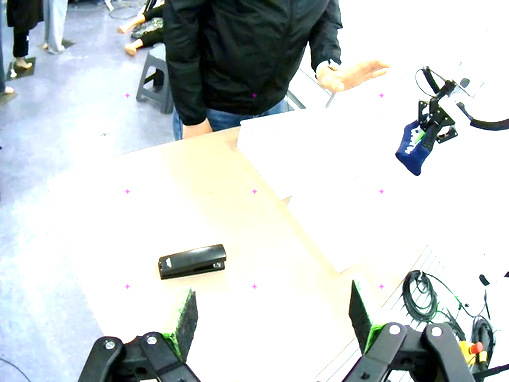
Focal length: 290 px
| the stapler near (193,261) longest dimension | 11.7 cm. |
